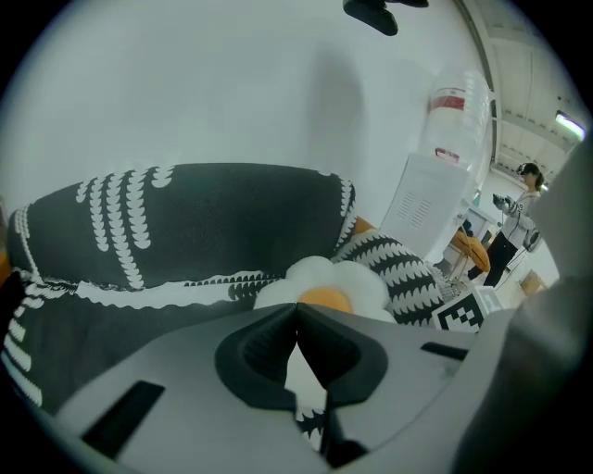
Of the pillow at (x=324, y=281) and the white appliance at (x=422, y=207), the lower depth value goes to the pillow.
Measured from the camera, the spot at (x=357, y=283) is 297 mm away.
The camera sees the spot at (x=240, y=193) at a depth of 291 mm.
